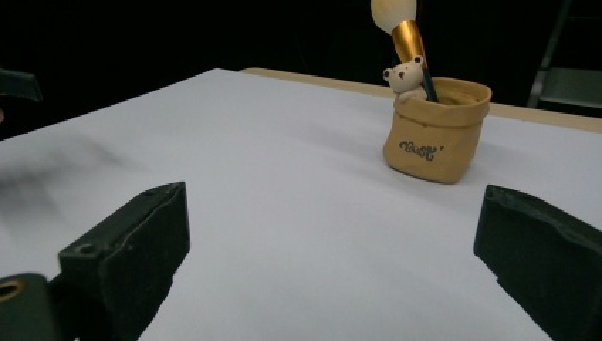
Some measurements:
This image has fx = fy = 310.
Q: Which would the camera see as farther away: the pouch near (435, 131) or the spot at pixel (250, 131)?
A: spot at pixel (250, 131)
Q: Which one is more in the foreground, the spot at pixel (335, 147) or the spot at pixel (305, 71)?
A: spot at pixel (335, 147)
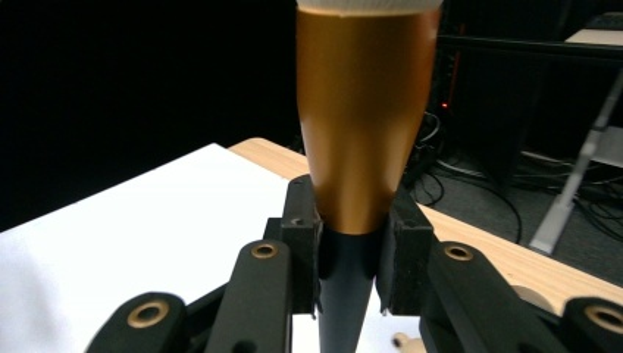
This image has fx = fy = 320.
Q: Which would the camera see as farther away: the spot at pixel (559, 196) or the spot at pixel (313, 264)?
A: spot at pixel (559, 196)
Q: Which one is more in the foreground, the spot at pixel (234, 190) or the golden cone near (360, 125)?
A: golden cone near (360, 125)
